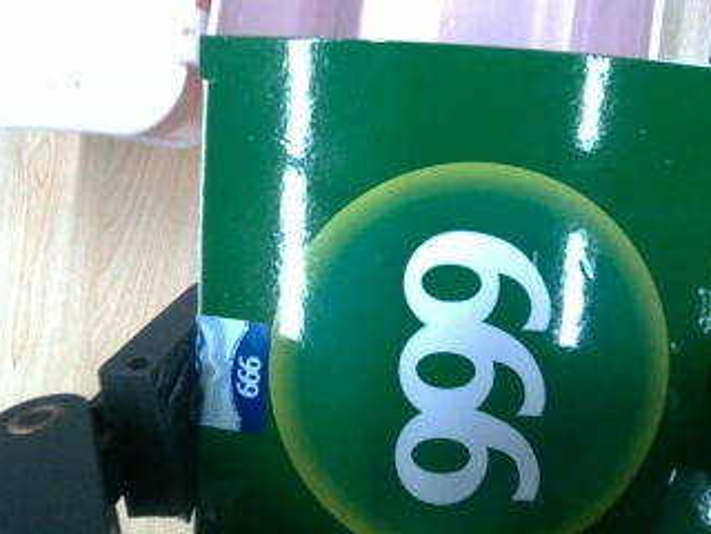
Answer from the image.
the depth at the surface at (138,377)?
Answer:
6.5 cm
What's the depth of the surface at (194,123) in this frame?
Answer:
21.4 cm
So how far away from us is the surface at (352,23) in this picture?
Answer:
30.1 cm
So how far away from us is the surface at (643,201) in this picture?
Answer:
6.5 cm
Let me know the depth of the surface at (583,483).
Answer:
6.8 cm
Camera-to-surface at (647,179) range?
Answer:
6.5 cm
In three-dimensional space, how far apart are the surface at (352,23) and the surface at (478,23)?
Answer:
7.8 cm
